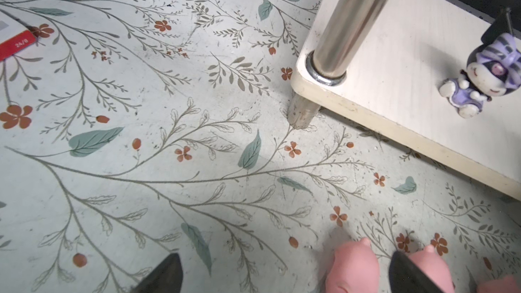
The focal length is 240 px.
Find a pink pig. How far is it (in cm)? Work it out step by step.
Pixel: (353, 278)
Endpoints: (325, 289), (378, 279)
Size in pixels = √((378 - 325)² + (289 - 279)²) = 54 px
True size ≈ 3.4 cm
Depth = focal length · true size / size in pixels = 240 · 3.4 / 54 = 15.1 cm
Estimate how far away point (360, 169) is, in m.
0.22
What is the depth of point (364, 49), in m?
0.19
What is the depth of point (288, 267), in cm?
16.6
